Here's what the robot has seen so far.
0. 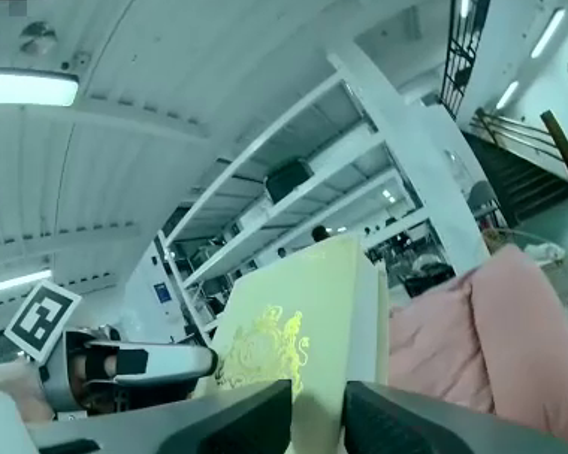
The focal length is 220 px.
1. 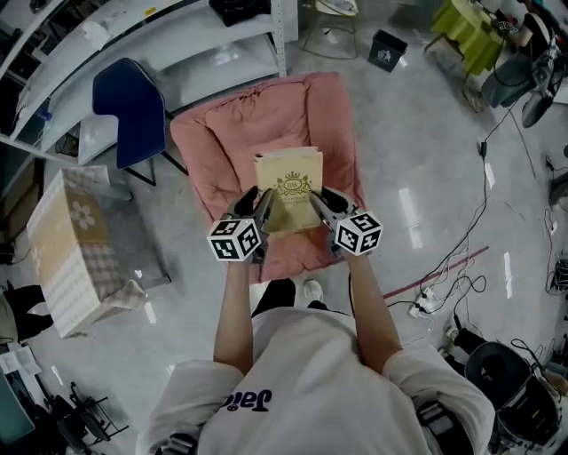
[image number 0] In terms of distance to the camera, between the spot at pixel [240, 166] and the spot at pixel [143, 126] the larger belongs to the spot at pixel [143, 126].
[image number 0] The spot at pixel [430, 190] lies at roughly 116 centimeters from the camera.
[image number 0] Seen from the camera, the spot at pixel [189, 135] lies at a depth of 219 centimeters.
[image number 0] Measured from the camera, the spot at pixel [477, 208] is 211 centimeters away.
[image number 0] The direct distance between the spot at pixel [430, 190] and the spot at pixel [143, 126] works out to 222 centimeters.
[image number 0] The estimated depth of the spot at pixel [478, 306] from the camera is 30 centimeters.
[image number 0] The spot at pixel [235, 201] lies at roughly 198 centimeters from the camera.
